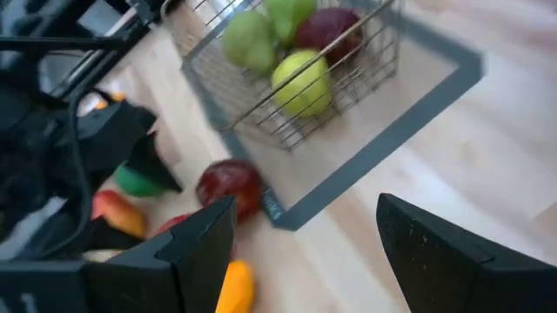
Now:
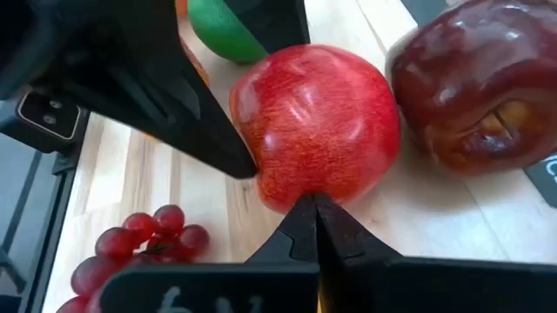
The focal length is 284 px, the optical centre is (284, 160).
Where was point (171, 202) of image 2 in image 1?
hidden
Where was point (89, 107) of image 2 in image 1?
moved
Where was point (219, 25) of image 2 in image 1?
[131, 188]
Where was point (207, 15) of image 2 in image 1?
[124, 185]
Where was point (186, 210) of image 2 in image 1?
hidden
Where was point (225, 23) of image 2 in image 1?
[134, 187]
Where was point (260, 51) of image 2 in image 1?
[157, 190]
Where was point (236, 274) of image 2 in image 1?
on the gripper
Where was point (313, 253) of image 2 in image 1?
on the gripper
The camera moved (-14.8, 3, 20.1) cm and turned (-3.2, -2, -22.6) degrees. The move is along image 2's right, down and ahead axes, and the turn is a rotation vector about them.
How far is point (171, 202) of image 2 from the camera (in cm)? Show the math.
Match in image 1: hidden, so can't triangulate
Estimated depth ≈ 19.6 cm
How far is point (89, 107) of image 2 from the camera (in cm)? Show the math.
Match in image 1: it moved, so can't triangulate
Estimated depth ≈ 9.4 cm
